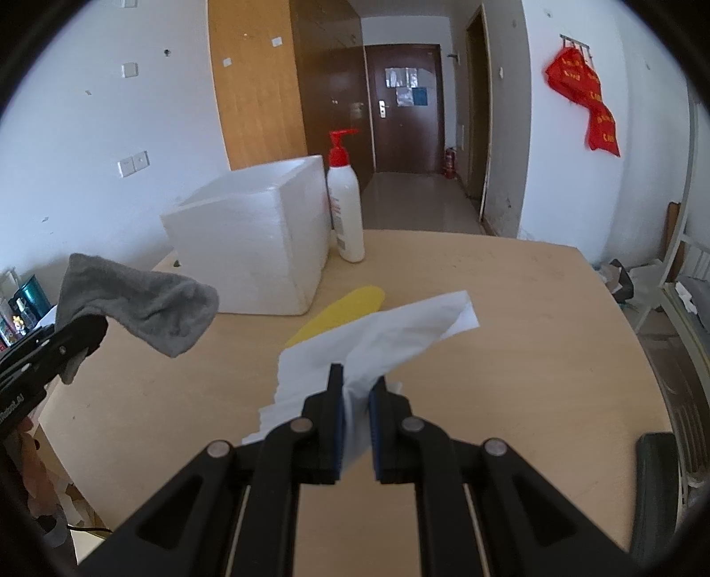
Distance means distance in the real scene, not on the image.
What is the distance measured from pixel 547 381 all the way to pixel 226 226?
0.37 meters

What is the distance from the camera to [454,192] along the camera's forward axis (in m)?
2.87

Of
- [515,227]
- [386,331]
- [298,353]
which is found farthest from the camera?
[515,227]

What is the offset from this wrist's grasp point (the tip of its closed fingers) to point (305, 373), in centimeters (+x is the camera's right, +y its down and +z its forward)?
(-2.8, 0.2, 1.2)

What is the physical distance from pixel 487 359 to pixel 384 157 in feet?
12.95

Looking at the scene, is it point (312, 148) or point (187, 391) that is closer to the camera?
point (187, 391)

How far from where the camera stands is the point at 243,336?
316 millimetres

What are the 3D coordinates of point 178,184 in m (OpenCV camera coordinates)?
(-0.967, -0.637, 1.148)

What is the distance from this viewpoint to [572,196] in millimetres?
1115

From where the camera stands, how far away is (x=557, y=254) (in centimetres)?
39.9

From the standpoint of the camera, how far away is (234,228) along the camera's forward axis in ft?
0.85

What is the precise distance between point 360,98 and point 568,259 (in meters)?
3.19

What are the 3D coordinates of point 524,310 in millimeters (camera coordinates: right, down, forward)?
(215, 12, 300)

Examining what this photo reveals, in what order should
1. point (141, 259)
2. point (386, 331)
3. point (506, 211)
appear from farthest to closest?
1. point (506, 211)
2. point (141, 259)
3. point (386, 331)

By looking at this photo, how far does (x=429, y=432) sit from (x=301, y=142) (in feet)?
5.54

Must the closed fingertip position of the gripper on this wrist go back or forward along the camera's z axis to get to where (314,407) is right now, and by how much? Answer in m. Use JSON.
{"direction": "back", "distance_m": 0.039}

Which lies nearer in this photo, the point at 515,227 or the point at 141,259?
the point at 141,259

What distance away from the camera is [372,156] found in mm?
3460

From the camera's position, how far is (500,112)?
4.406 ft

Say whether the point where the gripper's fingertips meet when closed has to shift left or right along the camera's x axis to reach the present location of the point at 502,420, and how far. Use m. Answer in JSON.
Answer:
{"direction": "right", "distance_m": 0.129}

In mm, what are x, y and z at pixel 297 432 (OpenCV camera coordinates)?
(-17, 39, 74)

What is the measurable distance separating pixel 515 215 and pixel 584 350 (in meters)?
1.46

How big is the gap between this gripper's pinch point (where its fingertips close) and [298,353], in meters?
0.04

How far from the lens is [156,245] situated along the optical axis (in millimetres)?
1086

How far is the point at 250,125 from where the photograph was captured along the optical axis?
1347mm

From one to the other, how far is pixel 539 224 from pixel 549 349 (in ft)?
4.76

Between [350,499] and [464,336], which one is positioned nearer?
[350,499]
